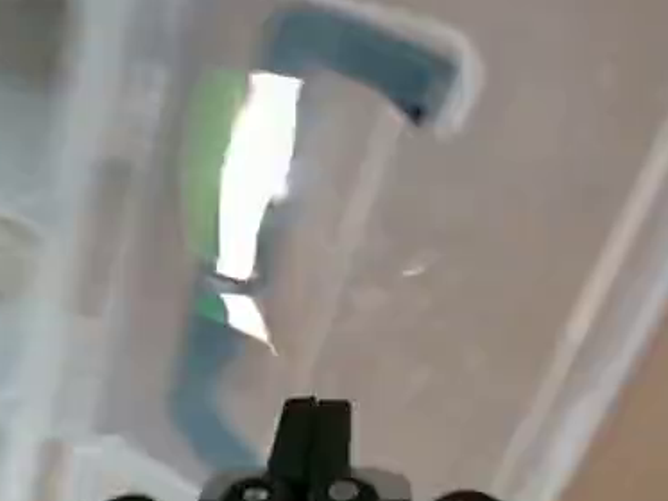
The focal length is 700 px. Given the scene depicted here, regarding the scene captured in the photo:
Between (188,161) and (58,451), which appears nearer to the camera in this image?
(188,161)

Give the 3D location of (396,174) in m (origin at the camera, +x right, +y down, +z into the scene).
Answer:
(0.021, -0.025, 0.228)

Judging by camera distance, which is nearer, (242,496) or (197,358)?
(242,496)

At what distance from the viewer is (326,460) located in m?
0.126

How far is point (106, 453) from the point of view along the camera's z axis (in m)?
0.222

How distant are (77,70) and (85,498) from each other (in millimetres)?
133

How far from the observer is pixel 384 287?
247mm

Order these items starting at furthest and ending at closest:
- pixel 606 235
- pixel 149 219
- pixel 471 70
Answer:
pixel 606 235
pixel 471 70
pixel 149 219

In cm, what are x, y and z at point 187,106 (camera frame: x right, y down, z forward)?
(-4.0, -4.0, 19.0)

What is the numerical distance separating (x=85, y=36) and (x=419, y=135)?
10.5cm

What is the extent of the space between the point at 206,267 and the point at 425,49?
94 millimetres

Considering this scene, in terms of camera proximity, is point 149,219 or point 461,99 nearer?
point 149,219

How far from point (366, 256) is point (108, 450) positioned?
3.99 inches

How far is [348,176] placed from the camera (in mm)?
207

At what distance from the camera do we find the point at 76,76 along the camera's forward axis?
175 mm

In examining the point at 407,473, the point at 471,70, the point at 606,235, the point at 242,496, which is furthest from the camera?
the point at 407,473

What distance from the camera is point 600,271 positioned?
10.21 inches

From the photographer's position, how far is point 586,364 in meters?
0.281

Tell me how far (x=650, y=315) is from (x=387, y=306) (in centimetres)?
10.9

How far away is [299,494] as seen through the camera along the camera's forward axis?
0.394ft

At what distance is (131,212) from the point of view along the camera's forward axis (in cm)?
19.2

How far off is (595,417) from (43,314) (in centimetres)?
22.2

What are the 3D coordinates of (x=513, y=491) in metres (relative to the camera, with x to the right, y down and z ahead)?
(0.077, 0.103, 0.305)
